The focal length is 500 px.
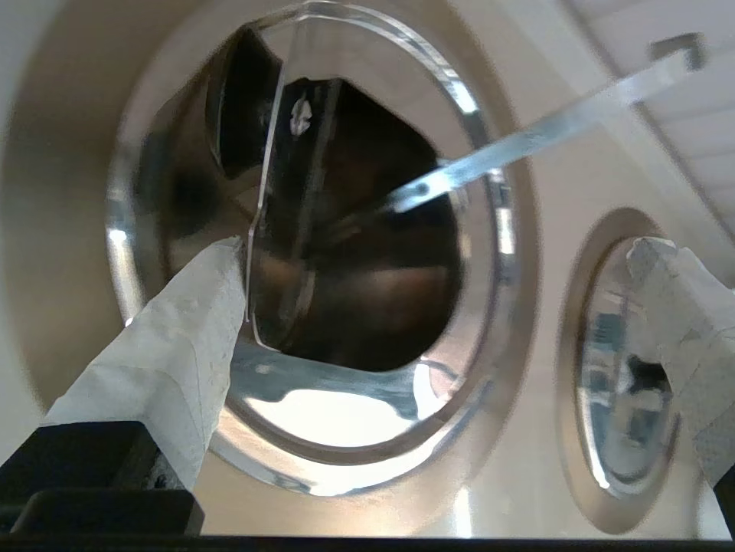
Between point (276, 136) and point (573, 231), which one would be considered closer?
point (276, 136)

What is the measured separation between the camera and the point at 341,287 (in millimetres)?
242

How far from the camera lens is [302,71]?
0.220 m

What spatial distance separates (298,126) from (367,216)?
0.057 meters

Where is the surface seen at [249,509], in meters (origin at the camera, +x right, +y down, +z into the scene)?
(-0.048, 0.096, 0.205)

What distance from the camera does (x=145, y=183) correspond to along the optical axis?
0.188m

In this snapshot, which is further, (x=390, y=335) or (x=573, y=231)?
(x=573, y=231)

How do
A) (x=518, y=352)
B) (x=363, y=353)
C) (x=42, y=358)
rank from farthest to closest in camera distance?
(x=518, y=352) > (x=363, y=353) > (x=42, y=358)

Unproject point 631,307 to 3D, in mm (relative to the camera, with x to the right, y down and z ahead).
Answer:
(258, 30, 469)

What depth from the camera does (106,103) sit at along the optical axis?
181 millimetres

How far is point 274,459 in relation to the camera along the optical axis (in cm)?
20.8

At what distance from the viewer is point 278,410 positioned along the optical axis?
0.212 metres

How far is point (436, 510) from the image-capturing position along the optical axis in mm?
279

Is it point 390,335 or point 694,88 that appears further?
point 694,88

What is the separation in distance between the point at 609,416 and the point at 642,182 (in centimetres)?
23.7

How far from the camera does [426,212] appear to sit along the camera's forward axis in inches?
10.90

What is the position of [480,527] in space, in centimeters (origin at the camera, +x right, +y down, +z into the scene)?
(7.1, 15.8, 30.6)

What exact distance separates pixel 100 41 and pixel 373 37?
4.78 inches

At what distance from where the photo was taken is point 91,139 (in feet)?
0.585

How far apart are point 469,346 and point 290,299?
13.3 cm

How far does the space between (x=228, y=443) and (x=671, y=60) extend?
10.96 inches

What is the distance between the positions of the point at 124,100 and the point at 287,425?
141 mm

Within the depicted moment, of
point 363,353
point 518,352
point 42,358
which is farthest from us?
point 518,352
